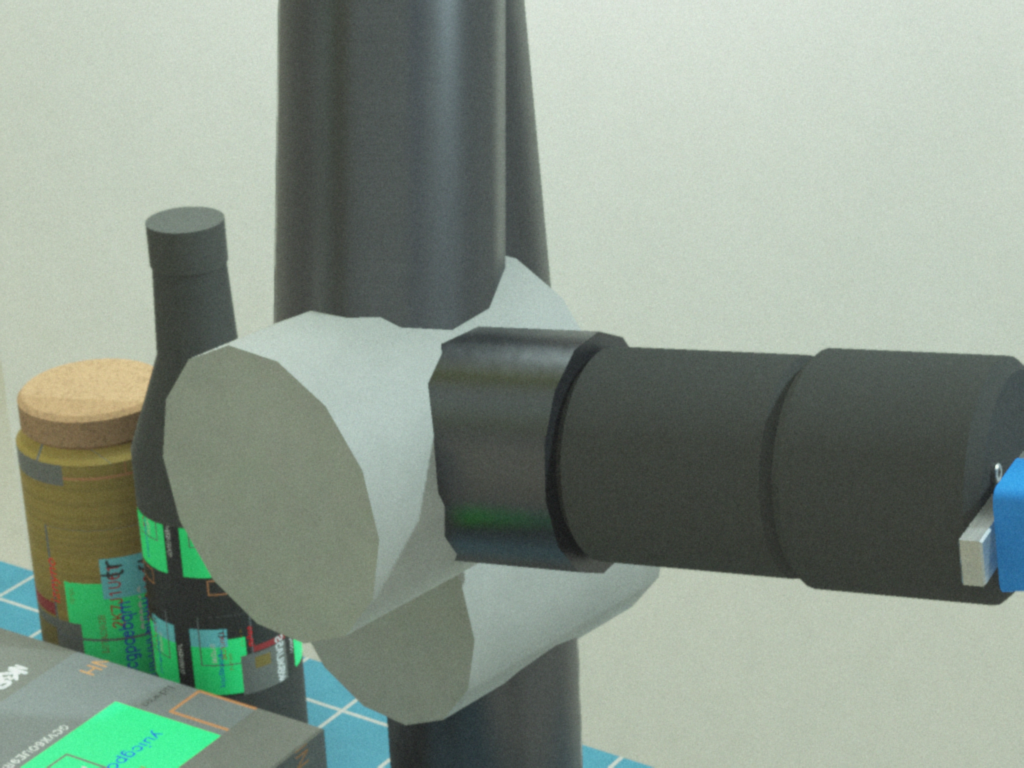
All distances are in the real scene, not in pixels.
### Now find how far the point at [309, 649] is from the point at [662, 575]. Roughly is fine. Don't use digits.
two hundred fifty-nine millimetres

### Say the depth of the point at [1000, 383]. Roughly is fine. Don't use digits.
six hundred twenty-seven millimetres

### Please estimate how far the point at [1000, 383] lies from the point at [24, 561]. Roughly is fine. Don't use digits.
two thousand three hundred four millimetres

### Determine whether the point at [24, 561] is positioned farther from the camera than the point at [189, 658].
yes

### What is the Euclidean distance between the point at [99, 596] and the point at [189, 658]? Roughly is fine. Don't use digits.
fifty-six millimetres

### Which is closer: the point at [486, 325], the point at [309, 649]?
the point at [486, 325]

